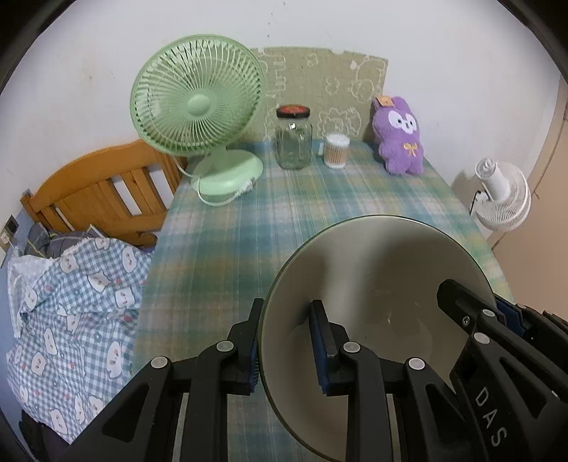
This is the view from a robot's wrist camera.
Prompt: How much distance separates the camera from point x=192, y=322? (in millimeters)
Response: ~271 millimeters

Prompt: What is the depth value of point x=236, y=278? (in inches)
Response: ~12.3 inches

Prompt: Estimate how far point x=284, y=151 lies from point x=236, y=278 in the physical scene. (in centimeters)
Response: ~29.1 centimeters

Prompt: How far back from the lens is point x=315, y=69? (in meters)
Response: ~0.390 meters

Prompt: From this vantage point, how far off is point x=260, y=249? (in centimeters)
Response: ~34.5 centimeters

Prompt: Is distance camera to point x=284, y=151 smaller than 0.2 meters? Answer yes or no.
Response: no

